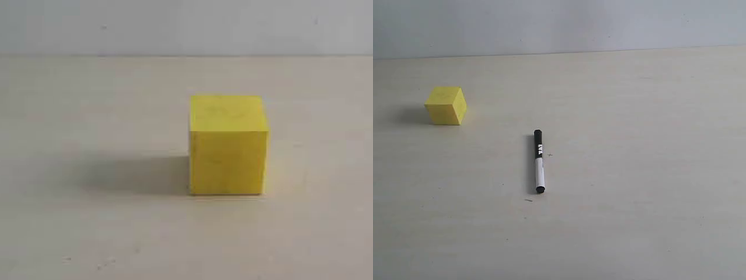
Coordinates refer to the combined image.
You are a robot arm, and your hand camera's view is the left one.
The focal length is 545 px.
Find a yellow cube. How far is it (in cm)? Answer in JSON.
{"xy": [228, 144], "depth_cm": 41.0}
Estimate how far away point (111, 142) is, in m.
0.504
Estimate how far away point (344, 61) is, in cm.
70.2
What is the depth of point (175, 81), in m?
0.621
